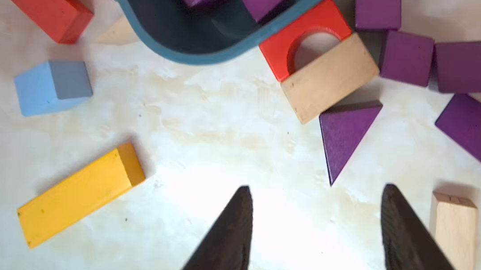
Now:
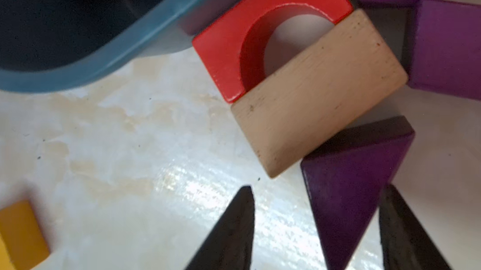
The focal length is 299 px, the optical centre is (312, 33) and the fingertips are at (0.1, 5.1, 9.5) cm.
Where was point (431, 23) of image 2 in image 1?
[393, 43]
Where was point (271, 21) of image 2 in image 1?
[302, 36]
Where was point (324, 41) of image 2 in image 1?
[335, 50]
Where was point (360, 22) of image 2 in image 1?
[355, 40]
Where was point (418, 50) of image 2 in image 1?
[386, 57]
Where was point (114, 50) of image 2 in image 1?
[235, 49]
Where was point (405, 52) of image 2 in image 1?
[379, 57]
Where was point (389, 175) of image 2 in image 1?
[367, 127]
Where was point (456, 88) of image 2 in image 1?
[404, 78]
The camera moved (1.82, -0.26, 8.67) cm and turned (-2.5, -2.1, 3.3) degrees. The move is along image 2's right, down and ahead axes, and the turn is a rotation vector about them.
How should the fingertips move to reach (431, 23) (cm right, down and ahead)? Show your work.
Match in image 1: (393, 43)
Lens distortion: small
With the camera's turn undone = (393, 43) rotated by (2.5, 2.1, -3.3) degrees = (405, 25)
Disparity in x = 405 - 431 = -26 px
Pixels from centre = 405 - 312 = 93 px
Depth = (focal length * move right - pixels from centre * move ahead) / disparity = (299 * 1.82 - 93 * 8.67) / (-26) = (544.18 - 806.31) / (-26) = -262.13 / (-26) = 10.1 cm
Right of the camera = (x - centre x) * depth / focal length = (431 - 312) * 10.1 / 299 = 4.0 cm
Down from the camera = (y - centre y) * depth / focal length = (23 - 33) * 10.1 / 299 = -0.3 cm
From the fingertips = (right, down, depth) - fingertips = (4.0, -0.3, 10.1) - (0.1, 5.1, 9.5) = (3.9, -5.4, 0.6) cm
Between the fingers? no
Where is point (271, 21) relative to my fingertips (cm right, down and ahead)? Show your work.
Match in image 1: (302, 36)
Lens distortion: small
With the camera's turn undone = (302, 36) rotated by (2.5, 2.1, -3.3) degrees = (313, 23)
Disparity in x = 313 - 271 = 42 px
Pixels from centre = 313 - 312 = 1 px
Depth = (focal length * move right - pixels from centre * move ahead) / disparity = (299 * 1.82 - 1 * 8.67) / 42 = (544.18 - 8.67) / 42 = 535.51 / 42 = 12.8 cm
Right of the camera = (x - centre x) * depth / focal length = (271 - 312) * 12.8 / 299 = -1.8 cm
Down from the camera = (y - centre y) * depth / focal length = (21 - 33) * 12.8 / 299 = -0.5 cm
From the fingertips = (right, down, depth) - fingertips = (-1.8, -0.5, 12.8) - (0.1, 5.1, 9.5) = (-1.9, -5.6, 3.3) cm
Between the fingers? no
